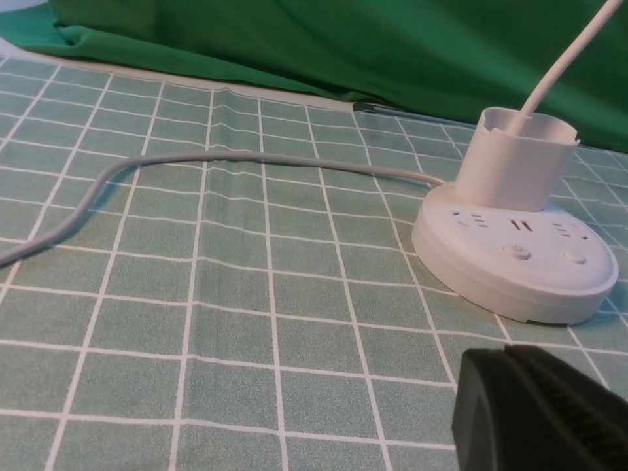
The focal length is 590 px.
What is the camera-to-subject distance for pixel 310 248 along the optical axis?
40.6 cm

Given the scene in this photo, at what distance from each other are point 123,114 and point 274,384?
0.325 metres

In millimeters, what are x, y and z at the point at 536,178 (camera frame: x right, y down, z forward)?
(152, -39, 416)

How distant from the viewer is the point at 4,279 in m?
0.320

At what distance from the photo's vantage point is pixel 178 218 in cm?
40.4

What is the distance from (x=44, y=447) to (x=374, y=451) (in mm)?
147

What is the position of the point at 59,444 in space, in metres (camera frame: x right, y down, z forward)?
(-0.108, 0.089, 0.246)

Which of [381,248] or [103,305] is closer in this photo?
[103,305]

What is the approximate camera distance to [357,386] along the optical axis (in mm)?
310

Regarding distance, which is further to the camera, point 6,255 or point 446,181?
point 446,181

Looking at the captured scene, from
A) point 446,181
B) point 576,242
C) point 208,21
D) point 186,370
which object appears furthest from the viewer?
point 208,21

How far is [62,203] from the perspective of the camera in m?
0.391

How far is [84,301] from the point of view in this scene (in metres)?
0.319

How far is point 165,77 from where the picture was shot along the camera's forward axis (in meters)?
0.614

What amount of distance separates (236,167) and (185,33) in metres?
0.219

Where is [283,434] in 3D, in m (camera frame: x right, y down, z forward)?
(-0.014, 0.093, 0.276)

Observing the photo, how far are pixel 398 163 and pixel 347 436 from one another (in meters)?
0.315

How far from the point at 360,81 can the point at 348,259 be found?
0.294 m

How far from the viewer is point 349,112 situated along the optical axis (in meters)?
0.627

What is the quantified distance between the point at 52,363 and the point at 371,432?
158 mm

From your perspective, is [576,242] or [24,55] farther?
[24,55]

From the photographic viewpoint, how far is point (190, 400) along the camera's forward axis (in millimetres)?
279

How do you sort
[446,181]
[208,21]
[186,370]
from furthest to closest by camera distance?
[208,21] > [446,181] > [186,370]
